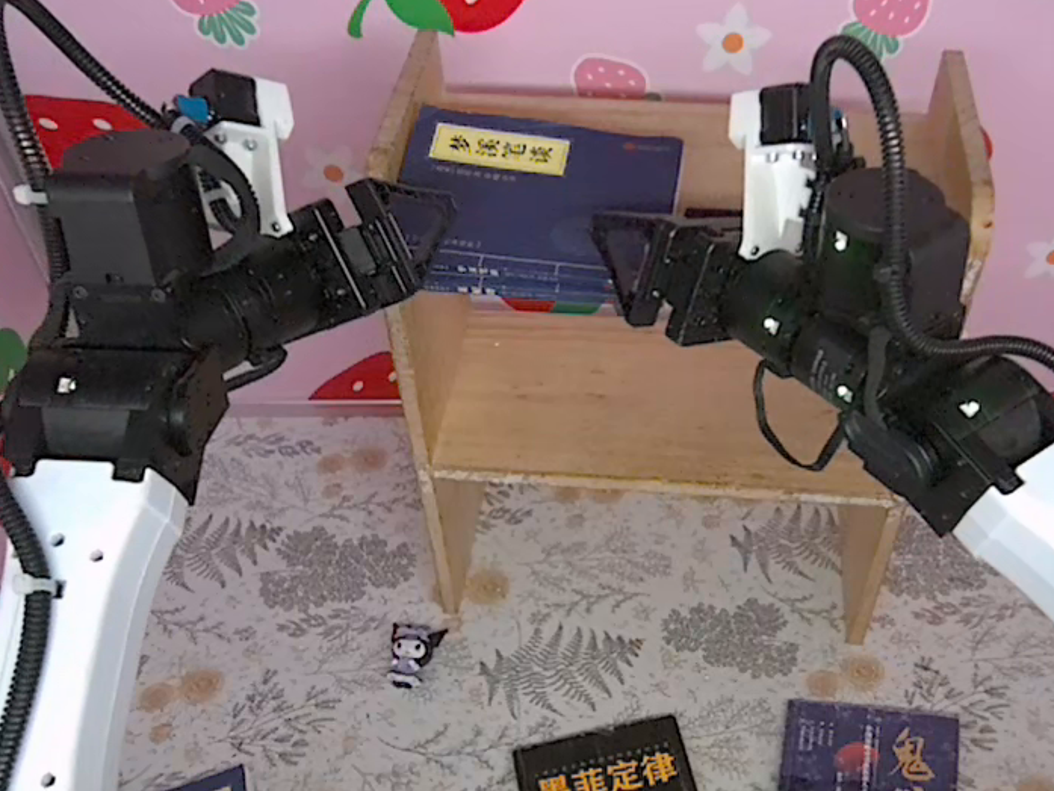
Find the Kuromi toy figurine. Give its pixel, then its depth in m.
(409, 649), 1.009 m
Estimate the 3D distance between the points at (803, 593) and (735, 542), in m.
0.09
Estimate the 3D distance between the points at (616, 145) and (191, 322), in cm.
33.1
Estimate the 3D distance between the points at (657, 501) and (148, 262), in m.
0.71
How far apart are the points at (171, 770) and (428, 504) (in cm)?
32.6
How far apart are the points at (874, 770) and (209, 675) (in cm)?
61.0
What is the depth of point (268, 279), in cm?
59.0
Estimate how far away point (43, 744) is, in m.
0.44
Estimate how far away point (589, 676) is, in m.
1.03
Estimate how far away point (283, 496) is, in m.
1.17
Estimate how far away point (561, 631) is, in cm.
105.7
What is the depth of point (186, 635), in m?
1.05
